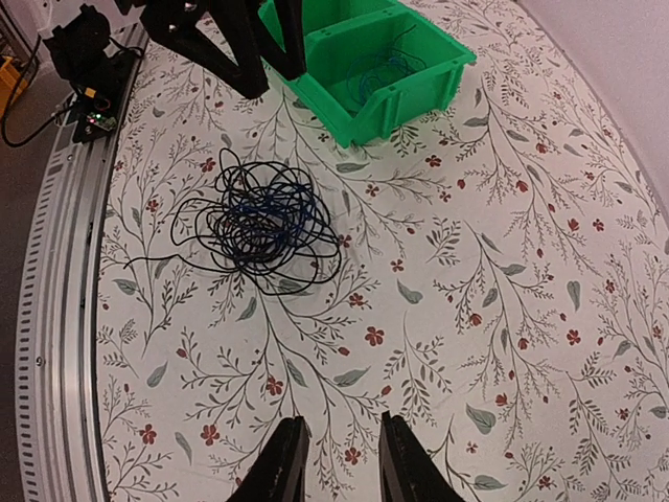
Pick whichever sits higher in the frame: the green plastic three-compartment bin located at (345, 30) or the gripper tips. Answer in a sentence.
The green plastic three-compartment bin located at (345, 30) is higher in the frame.
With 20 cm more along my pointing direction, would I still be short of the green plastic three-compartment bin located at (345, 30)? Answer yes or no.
Yes
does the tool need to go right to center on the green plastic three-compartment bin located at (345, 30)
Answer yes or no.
Yes
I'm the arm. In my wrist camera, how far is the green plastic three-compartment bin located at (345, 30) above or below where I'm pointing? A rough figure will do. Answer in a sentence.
Offset is 16 cm up.
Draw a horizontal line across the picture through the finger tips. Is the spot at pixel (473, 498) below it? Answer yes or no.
Yes.
